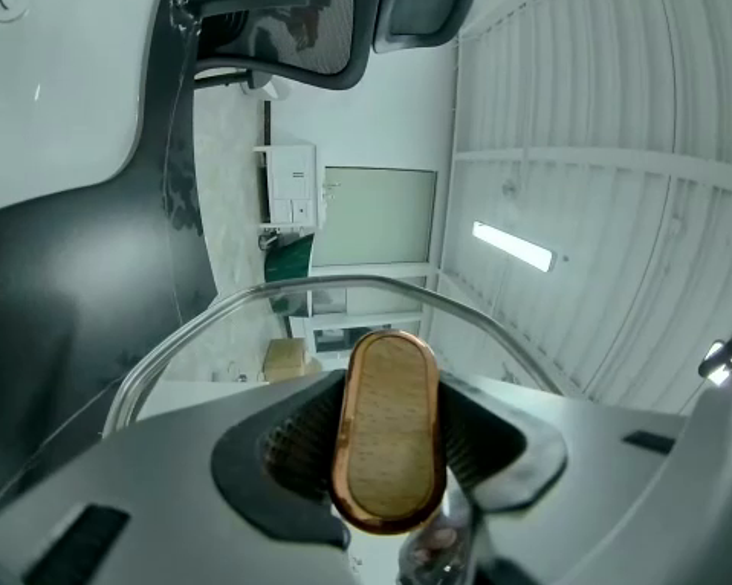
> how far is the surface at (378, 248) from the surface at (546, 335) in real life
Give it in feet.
about 8.9 feet
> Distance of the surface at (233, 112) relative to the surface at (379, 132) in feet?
about 6.4 feet
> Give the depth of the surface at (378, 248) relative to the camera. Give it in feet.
about 12.3 feet
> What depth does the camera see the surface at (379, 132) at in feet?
about 9.1 feet
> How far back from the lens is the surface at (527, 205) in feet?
about 6.4 feet
